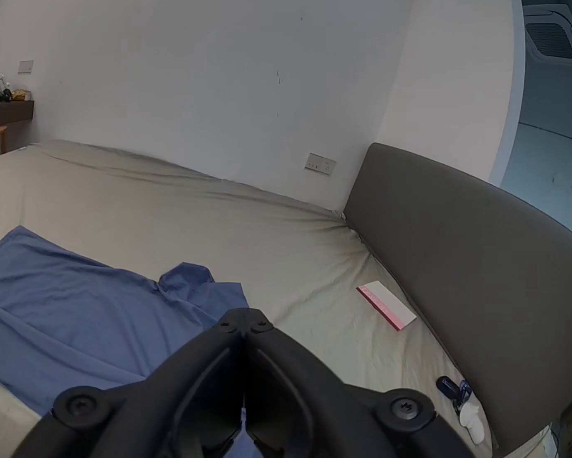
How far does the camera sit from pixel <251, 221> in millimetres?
937
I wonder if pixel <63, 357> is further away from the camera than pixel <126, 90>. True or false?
false
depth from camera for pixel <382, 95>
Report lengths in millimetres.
1232
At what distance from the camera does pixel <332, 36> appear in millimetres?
1026
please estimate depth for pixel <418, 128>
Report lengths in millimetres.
1008
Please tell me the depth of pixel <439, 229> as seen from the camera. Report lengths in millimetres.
761
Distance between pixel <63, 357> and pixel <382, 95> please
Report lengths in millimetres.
1733
